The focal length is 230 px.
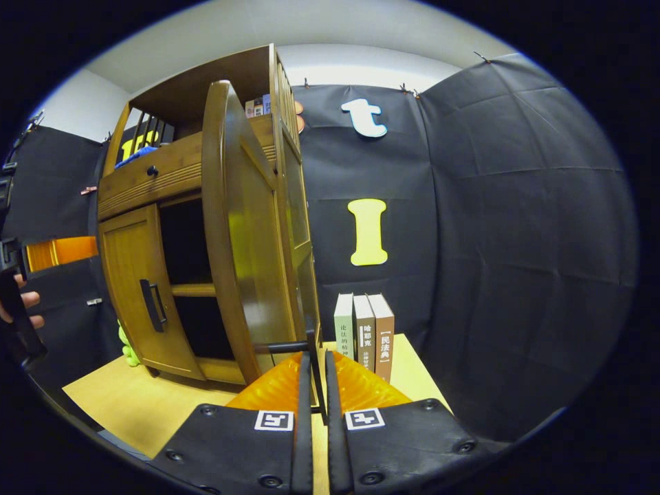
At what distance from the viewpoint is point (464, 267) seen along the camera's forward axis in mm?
802

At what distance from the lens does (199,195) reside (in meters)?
0.369

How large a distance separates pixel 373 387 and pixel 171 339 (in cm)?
54.3

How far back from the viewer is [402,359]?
579mm

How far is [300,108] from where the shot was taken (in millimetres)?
847

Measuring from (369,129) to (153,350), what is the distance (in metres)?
1.253

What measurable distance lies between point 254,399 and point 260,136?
42.2cm

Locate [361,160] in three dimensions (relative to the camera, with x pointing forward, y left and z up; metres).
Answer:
(0.886, -0.145, 0.429)

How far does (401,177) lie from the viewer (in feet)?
2.989

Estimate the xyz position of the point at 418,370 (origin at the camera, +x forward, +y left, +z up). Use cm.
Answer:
(50.3, -26.2, -39.5)

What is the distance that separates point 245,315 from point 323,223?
0.791 meters

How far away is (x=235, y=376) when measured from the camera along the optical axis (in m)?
0.444

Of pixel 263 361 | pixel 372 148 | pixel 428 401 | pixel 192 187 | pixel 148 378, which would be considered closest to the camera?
pixel 428 401

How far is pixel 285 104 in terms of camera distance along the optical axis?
472mm

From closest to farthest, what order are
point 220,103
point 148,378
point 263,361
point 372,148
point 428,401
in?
point 428,401 → point 220,103 → point 263,361 → point 148,378 → point 372,148

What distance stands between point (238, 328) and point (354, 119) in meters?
1.068

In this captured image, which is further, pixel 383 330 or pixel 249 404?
pixel 383 330

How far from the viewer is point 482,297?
27.63 inches

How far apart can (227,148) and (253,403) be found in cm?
14.3

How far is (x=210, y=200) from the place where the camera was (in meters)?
0.090

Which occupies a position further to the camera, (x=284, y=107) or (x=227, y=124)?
(x=284, y=107)

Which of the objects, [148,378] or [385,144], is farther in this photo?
[385,144]

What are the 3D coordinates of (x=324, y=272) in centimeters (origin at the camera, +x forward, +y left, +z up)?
(89.5, 2.3, -11.7)
